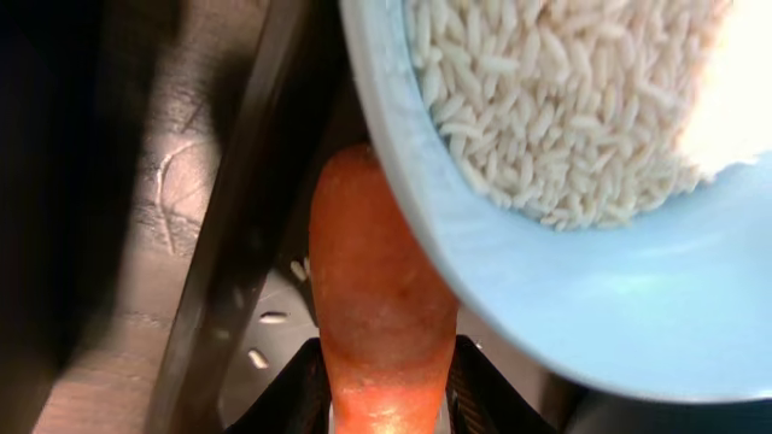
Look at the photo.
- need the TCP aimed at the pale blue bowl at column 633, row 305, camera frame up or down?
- up
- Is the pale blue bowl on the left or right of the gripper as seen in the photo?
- right
